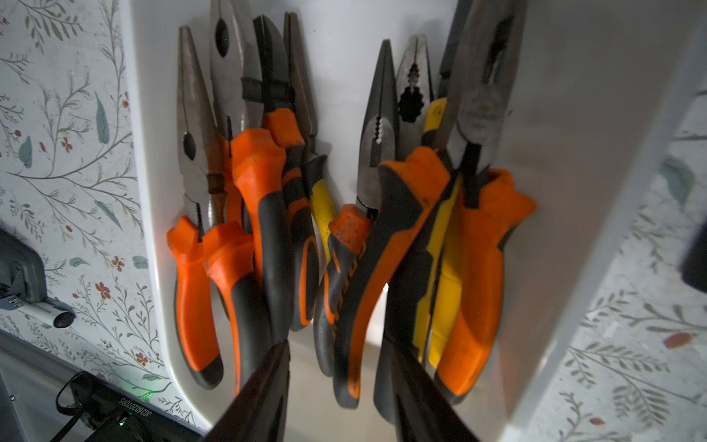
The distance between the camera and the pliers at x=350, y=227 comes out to 11.8 cm.
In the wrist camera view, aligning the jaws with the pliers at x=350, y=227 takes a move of 0.2 cm right and 3.1 cm up.
